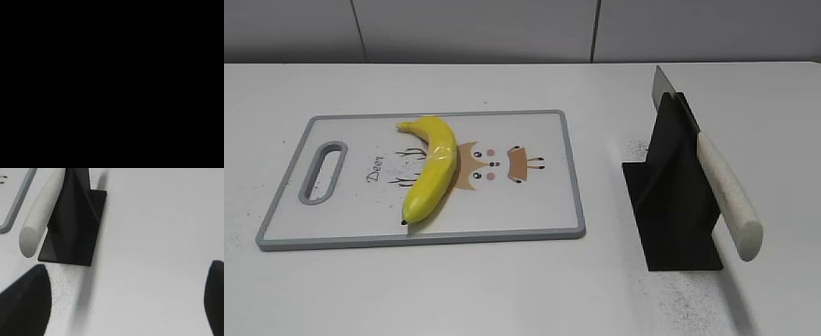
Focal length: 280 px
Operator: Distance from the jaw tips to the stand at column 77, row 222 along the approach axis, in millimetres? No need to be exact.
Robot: About 283 millimetres
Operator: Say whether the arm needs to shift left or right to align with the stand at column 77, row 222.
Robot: Left
